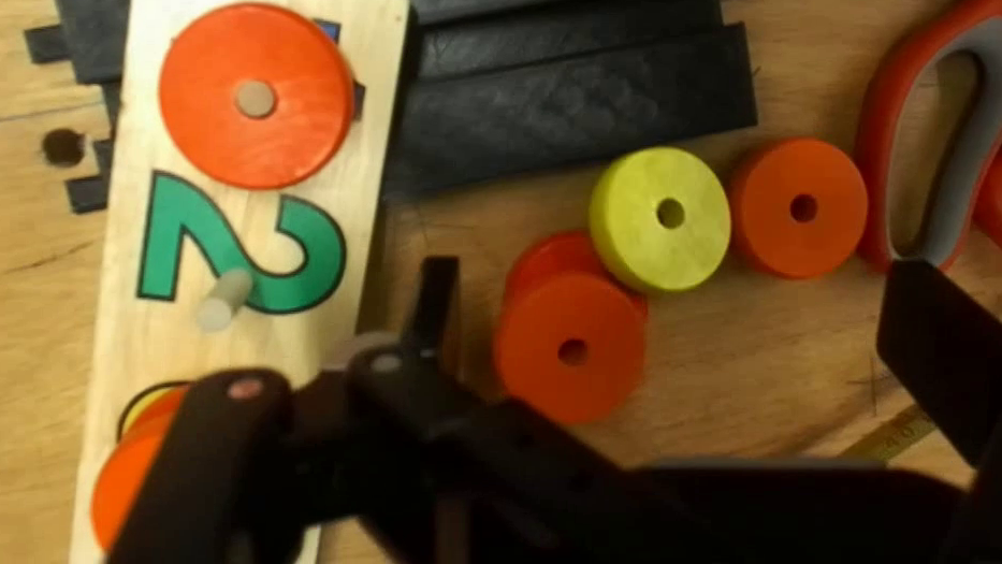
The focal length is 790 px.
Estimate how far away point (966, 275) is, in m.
0.22
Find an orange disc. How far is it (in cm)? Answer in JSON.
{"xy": [252, 60], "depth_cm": 15.1}
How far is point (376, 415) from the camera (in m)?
0.11
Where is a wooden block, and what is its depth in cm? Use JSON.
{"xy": [191, 223], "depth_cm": 16.5}
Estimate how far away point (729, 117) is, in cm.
19.2
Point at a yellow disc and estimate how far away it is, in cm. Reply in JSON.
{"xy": [658, 202], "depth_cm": 19.0}
